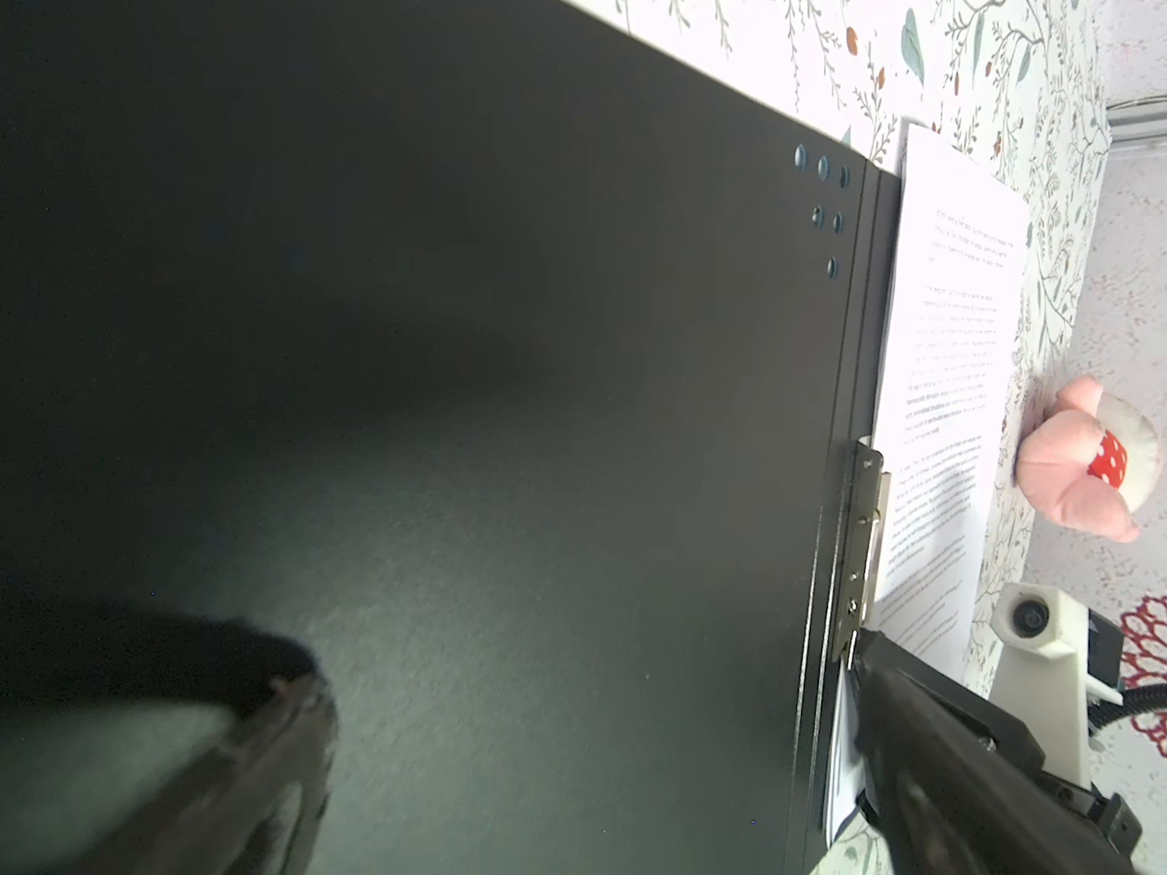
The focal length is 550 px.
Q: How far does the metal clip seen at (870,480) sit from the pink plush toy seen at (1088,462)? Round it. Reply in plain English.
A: 35 cm
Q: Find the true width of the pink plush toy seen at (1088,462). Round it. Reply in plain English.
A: Something like 12 cm.
